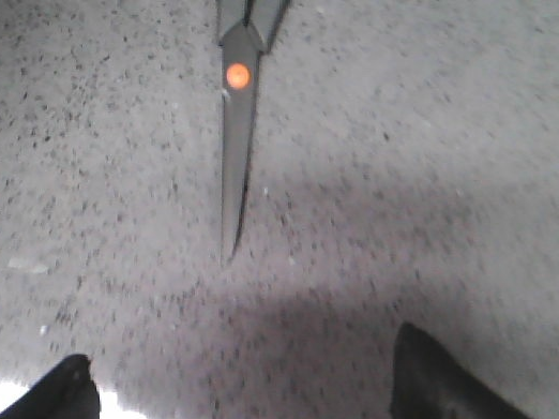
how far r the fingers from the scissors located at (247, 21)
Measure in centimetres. Roughly 17.6 cm
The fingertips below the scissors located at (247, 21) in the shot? Yes
